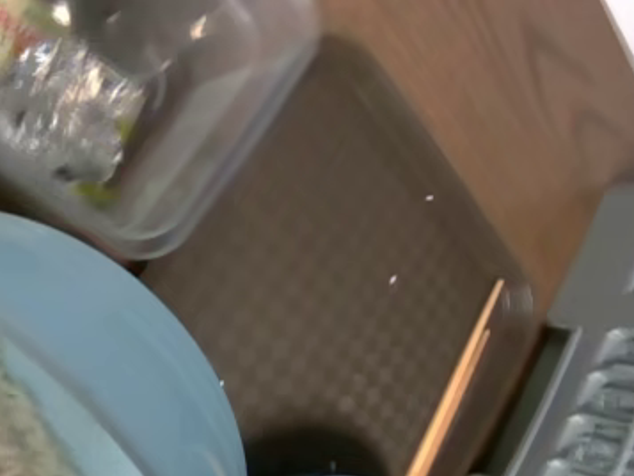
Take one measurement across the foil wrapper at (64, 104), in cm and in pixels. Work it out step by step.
Actual size ≈ 6.0 cm
Edge pixels: (29, 155), (98, 58)
Size in the image = √((98 − 29)² + (155 − 58)²) = 119 px
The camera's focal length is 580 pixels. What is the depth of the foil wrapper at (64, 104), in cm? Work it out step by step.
Depth = focal length × actual size ÷ size in the image = 580 × 6.0 ÷ 119 = 29.2 cm
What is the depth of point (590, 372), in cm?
45.5
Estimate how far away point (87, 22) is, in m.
0.281
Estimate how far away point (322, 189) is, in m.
0.366
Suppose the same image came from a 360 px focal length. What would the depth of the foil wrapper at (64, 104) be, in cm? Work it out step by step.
Depth = focal length × actual size ÷ size in the image = 360 × 6.0 ÷ 119 = 18.2 cm
